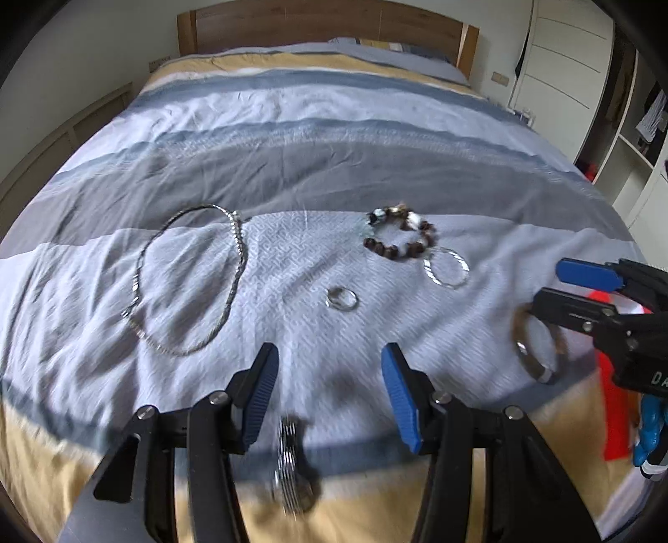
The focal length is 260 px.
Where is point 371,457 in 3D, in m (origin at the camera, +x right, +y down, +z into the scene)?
(0.023, 0.097, 0.117)

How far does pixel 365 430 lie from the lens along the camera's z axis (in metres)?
0.13

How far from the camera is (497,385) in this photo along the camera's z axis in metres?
0.14

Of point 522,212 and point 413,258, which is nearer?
point 413,258

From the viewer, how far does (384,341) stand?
15.6cm

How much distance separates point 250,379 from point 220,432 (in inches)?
1.08

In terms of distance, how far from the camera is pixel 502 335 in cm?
16.1

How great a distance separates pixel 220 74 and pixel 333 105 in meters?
0.71

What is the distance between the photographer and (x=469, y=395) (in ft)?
0.45

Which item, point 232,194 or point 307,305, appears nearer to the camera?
point 307,305

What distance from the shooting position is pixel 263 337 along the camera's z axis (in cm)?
15.2

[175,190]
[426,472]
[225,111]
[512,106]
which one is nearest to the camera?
[426,472]

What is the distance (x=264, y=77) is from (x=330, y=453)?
1.01 m

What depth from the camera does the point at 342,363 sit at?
0.15 m

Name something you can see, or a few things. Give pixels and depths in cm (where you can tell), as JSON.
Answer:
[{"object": "long silver necklace", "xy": [188, 284]}, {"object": "dark beaded bracelet", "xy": [401, 237]}, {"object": "small ring", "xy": [342, 299]}, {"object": "wooden headboard", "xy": [325, 25]}, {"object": "striped bedspread", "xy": [334, 167], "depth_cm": 27.0}, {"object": "silver link bracelet", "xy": [290, 463]}]

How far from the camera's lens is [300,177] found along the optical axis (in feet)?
0.83

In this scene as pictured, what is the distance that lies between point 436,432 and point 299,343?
102mm

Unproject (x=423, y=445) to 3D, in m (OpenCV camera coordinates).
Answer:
(0.028, 0.050, 0.063)
